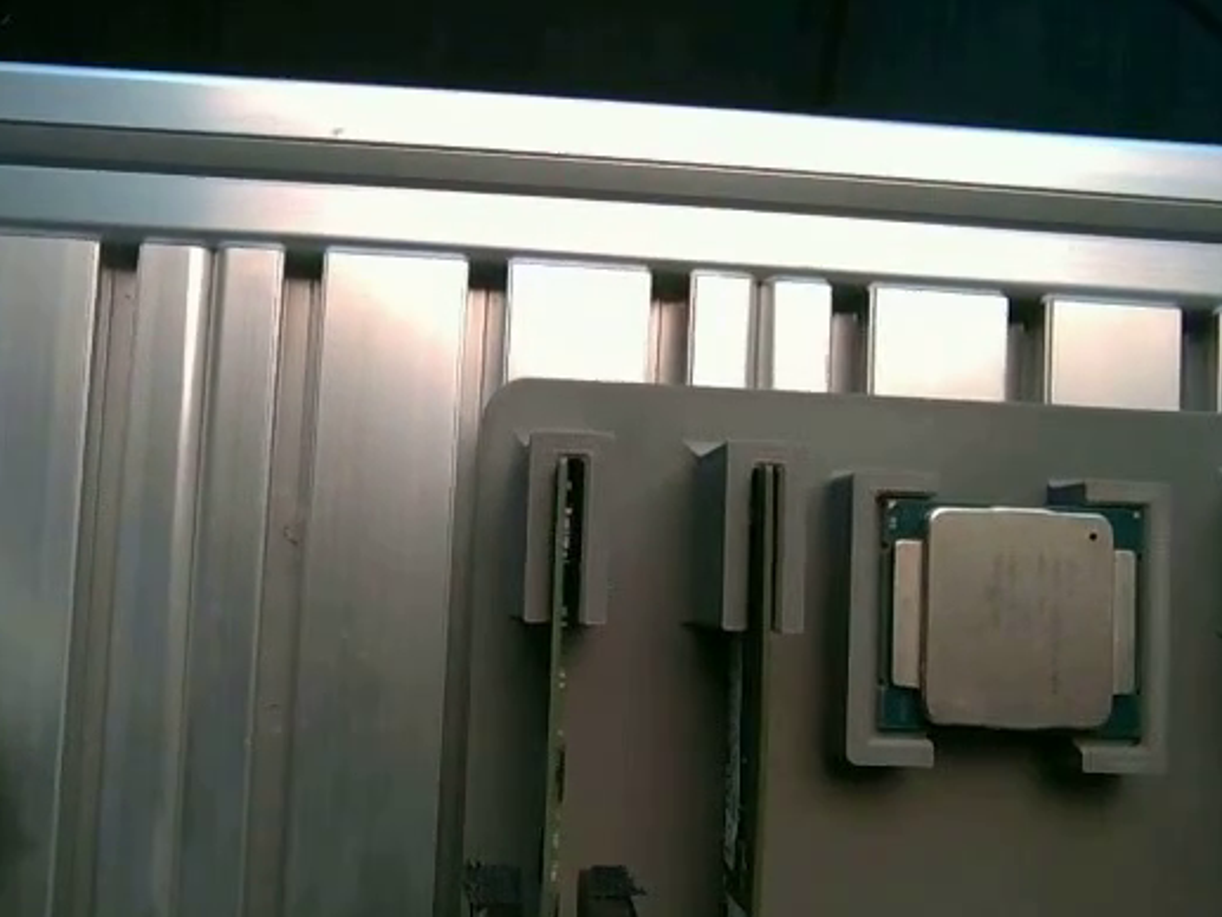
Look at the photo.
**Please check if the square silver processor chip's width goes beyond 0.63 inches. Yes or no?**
Yes.

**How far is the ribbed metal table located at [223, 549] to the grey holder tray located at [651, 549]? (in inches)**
Around 3.6 inches.

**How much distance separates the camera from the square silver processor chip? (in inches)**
Around 7.0 inches.

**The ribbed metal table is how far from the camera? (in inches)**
Around 7.8 inches.

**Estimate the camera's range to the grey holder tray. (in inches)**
Around 7.6 inches.

